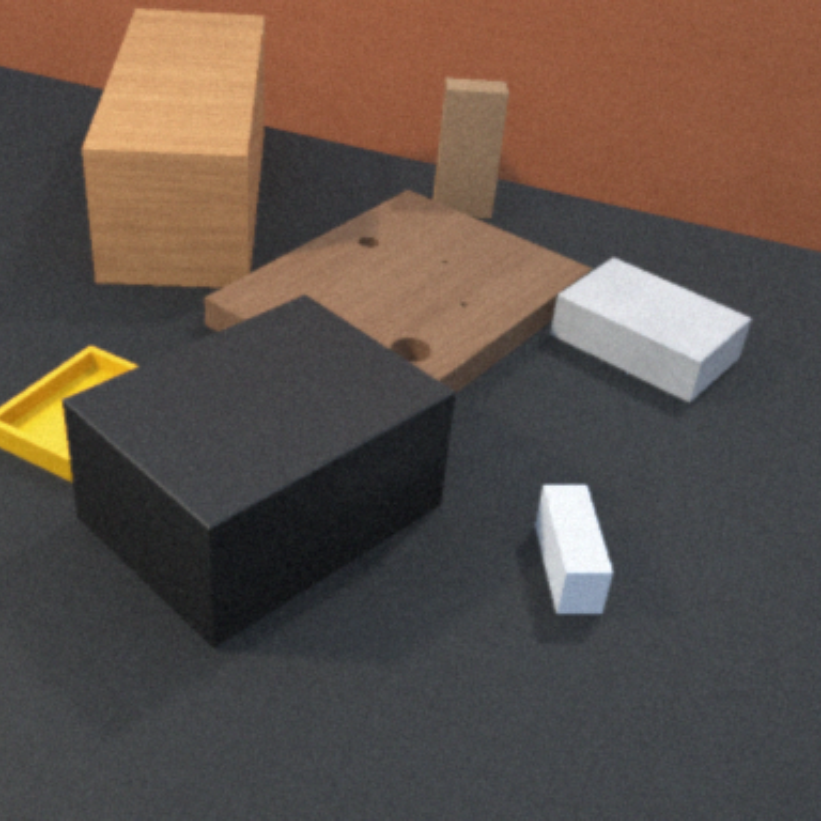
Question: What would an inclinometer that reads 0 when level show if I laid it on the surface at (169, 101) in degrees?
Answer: Roughly 0 deg

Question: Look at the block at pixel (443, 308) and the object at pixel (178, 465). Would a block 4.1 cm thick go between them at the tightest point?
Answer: No

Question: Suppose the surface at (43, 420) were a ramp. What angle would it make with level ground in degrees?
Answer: Roughly 0 deg

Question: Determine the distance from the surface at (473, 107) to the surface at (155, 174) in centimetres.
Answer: Roughly 24.0 cm

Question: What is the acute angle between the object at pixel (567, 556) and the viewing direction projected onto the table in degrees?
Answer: Roughly 8 deg

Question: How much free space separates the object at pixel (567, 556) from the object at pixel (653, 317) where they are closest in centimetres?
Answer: Roughly 14.3 cm

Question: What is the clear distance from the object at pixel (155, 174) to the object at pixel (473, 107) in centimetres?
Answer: Roughly 13.4 cm

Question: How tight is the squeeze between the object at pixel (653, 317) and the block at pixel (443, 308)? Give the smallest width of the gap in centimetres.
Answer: Roughly 0.8 cm

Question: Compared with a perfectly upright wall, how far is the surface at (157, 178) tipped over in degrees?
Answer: Roughly 0 deg

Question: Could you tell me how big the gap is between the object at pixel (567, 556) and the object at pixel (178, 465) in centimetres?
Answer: Roughly 5.1 cm

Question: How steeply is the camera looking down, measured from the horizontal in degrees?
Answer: Roughly 38 deg

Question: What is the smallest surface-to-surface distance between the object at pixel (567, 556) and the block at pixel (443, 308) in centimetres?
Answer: Roughly 10.0 cm

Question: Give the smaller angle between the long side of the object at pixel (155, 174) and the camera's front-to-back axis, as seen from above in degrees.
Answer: Roughly 7 deg

